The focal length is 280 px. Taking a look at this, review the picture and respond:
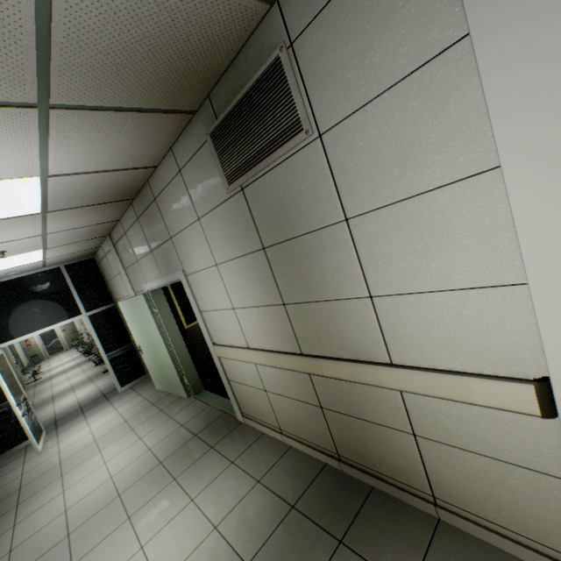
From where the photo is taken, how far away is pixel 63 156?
217 centimetres

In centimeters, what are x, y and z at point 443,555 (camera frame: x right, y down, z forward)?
(100, 168, 171)

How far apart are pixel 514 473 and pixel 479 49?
1952 mm

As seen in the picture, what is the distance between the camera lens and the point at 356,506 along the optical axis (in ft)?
7.15

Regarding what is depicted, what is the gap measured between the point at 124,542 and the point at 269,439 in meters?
1.59

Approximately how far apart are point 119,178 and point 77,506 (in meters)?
3.82

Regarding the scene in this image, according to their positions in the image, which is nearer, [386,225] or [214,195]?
[386,225]

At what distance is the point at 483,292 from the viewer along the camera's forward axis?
127cm

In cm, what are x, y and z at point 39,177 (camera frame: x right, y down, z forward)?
(-203, -87, 237)

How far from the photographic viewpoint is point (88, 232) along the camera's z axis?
4578mm

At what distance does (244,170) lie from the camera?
2055mm

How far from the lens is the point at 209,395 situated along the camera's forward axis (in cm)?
485

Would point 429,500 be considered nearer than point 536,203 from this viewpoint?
No

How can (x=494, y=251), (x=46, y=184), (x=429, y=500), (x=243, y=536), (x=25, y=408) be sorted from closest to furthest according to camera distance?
(x=494, y=251) < (x=429, y=500) < (x=243, y=536) < (x=46, y=184) < (x=25, y=408)

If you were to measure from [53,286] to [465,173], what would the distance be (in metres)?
7.70

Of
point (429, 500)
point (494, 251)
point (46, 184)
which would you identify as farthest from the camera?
point (46, 184)

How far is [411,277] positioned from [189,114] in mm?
2049

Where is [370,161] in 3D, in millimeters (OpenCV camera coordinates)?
(456, -603, 1424)

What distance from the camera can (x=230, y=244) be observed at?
258 centimetres

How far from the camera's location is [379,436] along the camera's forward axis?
207cm

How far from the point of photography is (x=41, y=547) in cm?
289

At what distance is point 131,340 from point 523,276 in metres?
7.73

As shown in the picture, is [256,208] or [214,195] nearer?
[256,208]
